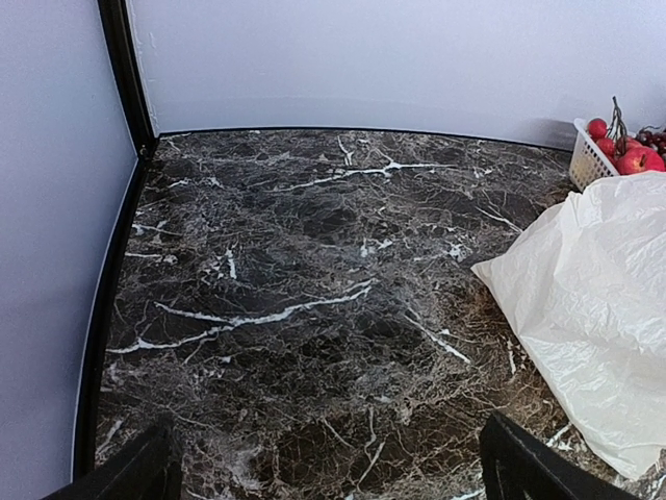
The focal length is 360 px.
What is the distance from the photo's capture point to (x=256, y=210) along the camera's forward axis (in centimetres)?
42.6

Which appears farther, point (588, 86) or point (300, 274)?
point (588, 86)

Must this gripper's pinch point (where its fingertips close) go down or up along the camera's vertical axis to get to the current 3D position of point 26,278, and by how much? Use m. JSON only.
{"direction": "up", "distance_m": 0.030}

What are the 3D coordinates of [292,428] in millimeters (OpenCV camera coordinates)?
(-27, 153, 283)

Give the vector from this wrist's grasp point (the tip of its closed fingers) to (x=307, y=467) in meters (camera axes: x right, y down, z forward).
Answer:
(-0.016, 0.127, 0.171)

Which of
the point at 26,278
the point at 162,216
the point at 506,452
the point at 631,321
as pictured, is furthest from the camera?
the point at 162,216

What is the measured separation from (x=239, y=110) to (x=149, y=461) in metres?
0.54

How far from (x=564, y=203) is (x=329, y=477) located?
0.33m

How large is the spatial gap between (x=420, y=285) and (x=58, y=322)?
0.39 meters

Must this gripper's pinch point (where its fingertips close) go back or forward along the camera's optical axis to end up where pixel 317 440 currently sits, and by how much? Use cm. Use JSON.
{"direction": "forward", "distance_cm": 18.6}

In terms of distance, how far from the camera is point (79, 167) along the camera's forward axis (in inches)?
13.50

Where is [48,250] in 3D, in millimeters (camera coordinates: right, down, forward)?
(-275, -1, 283)

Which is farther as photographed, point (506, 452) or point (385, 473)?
point (385, 473)

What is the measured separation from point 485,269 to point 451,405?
141mm

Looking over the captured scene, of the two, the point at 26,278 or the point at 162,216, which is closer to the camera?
the point at 26,278

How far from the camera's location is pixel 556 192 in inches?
20.36

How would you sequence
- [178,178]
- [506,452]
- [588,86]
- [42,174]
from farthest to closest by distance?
[588,86] → [178,178] → [42,174] → [506,452]

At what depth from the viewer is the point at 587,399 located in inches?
9.91

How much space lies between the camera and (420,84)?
51.6 cm

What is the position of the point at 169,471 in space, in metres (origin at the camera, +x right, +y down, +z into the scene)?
(-0.044, 0.062, 0.081)

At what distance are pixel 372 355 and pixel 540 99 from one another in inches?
22.22

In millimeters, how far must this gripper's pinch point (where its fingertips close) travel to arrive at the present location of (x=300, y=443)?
215

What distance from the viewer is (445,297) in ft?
1.23

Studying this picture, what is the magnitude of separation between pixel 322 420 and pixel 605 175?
0.54 metres

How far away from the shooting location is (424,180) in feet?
1.60

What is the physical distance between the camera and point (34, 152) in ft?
0.83

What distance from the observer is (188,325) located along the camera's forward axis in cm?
33.1
